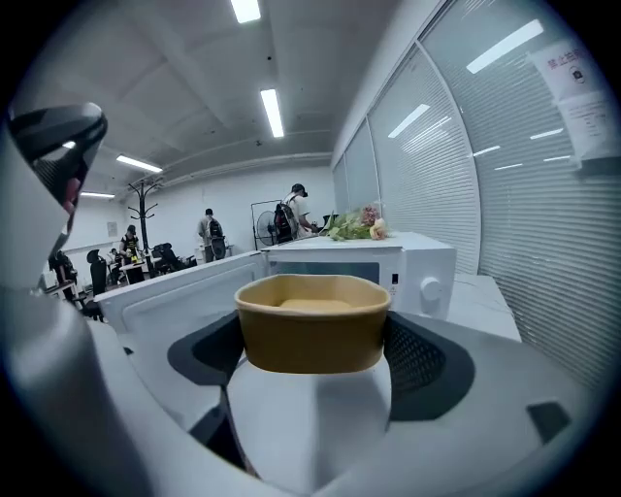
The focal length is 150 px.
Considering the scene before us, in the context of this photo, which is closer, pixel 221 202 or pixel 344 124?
pixel 344 124

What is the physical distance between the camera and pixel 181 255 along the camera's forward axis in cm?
431.6

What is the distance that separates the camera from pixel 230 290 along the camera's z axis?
322 mm

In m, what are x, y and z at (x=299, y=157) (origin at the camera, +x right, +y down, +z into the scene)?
(-0.325, -2.275, 3.497)

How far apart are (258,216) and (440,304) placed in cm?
443.6

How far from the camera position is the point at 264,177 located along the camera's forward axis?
4145mm

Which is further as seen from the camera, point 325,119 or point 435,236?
point 325,119

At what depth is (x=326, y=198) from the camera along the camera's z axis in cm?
417.2

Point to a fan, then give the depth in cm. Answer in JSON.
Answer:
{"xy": [263, 226], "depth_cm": 388.1}

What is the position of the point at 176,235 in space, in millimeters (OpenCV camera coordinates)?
(-4965, -349, 4242)

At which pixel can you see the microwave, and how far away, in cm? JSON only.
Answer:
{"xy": [399, 268], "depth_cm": 27.9}

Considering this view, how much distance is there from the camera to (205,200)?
4202 mm

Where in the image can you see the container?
(313, 324)

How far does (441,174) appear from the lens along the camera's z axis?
30.65 inches

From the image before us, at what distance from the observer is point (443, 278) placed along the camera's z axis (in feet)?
0.734

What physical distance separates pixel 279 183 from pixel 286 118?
1811 millimetres

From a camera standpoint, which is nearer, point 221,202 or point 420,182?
point 420,182

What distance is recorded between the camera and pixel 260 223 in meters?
3.886

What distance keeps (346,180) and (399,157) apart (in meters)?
1.760

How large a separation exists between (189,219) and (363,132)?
18.499 ft
